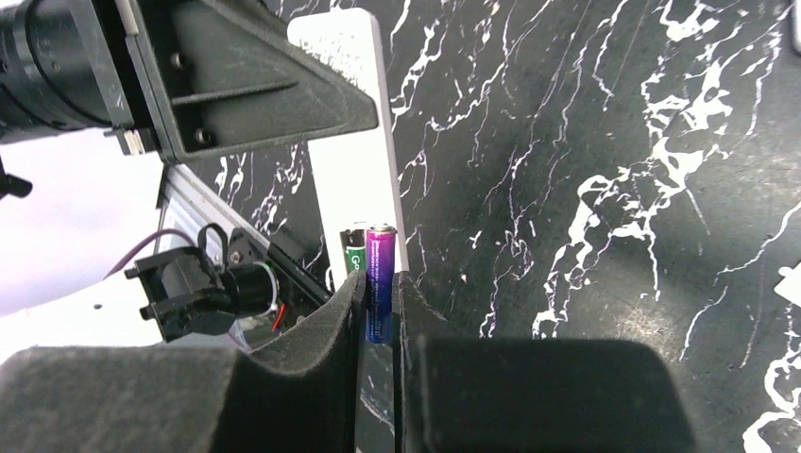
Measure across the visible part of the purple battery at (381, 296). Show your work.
Physical span ≈ 4.3 cm
Opposite edges: (381, 225), (381, 343)
Span in pixels = 343 − 225 = 118 px
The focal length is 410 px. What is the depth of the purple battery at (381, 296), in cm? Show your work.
Depth = focal length × physical span / span in pixels = 410 × 4.3 / 118 = 14.9 cm
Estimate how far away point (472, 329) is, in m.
0.344
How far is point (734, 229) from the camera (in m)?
0.239
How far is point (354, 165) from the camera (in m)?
0.180
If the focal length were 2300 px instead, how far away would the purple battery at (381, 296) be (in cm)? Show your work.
Depth = focal length × physical span / span in pixels = 2300 × 4.3 / 118 = 83.8 cm
